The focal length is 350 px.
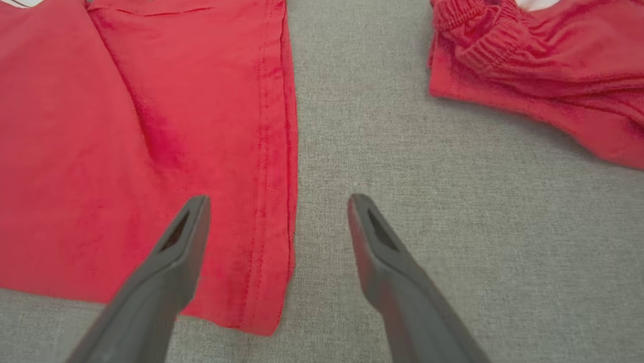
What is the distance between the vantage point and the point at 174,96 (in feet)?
0.748

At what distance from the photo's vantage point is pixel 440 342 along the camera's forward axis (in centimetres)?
6.7

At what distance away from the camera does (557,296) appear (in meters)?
0.167

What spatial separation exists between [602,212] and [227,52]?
252mm

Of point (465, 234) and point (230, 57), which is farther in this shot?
point (230, 57)

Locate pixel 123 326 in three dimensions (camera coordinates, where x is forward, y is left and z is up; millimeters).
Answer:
(64, 38, -28)

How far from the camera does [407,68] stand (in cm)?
24.3

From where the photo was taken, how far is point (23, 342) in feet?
0.521

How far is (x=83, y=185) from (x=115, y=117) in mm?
48

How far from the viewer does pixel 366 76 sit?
24.0 centimetres

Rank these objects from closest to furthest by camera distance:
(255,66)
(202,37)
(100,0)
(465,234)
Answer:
(465,234) < (255,66) < (202,37) < (100,0)

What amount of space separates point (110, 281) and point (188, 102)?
120 millimetres

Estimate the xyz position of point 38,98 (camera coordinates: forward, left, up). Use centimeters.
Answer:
(23.2, 20.9, 6.1)

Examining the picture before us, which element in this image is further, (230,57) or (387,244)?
(230,57)

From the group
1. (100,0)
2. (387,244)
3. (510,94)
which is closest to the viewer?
(387,244)

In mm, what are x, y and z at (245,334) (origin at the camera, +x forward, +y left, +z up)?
(160, 35, -70)

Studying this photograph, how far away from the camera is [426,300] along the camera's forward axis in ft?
0.243

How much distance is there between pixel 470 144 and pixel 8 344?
0.877 feet

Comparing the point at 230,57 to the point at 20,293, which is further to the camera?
the point at 230,57

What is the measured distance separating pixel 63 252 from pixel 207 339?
9.3 centimetres

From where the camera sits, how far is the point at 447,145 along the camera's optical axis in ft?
0.679

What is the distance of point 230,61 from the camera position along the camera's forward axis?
248mm

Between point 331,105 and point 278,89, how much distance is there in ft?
0.123
